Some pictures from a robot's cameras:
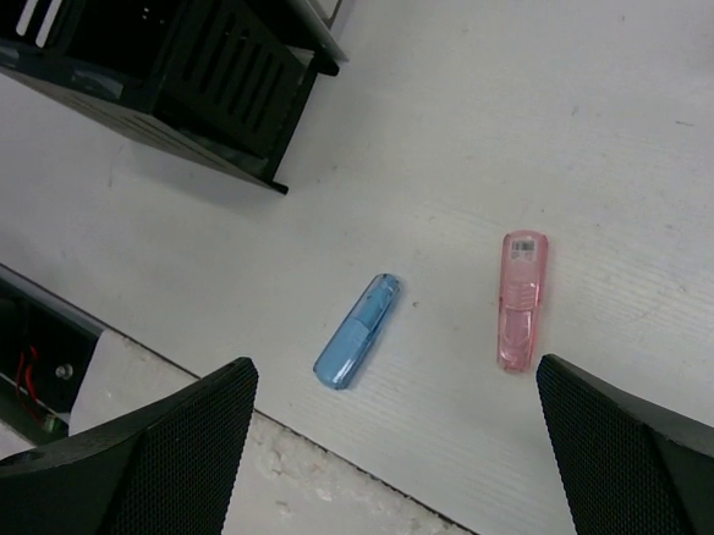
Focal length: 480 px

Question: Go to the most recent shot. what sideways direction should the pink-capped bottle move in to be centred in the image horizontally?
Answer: Left.

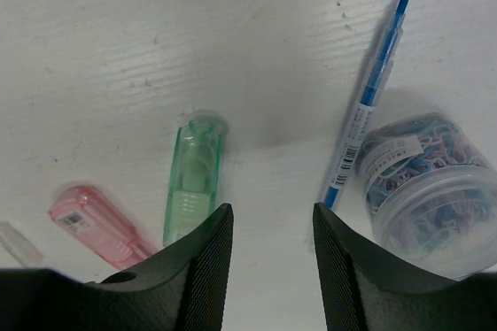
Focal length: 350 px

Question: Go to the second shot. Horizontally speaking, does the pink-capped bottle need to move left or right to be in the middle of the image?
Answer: Right.

